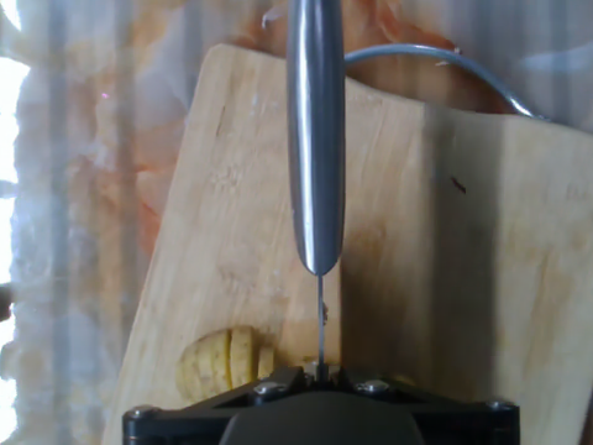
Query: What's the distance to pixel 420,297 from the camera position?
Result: 28.2 centimetres
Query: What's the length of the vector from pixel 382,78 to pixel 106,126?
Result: 15.7 centimetres
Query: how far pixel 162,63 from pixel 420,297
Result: 19.2 centimetres
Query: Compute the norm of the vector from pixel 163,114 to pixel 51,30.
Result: 8.2 centimetres
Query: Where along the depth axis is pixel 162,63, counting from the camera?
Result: 31.9 centimetres
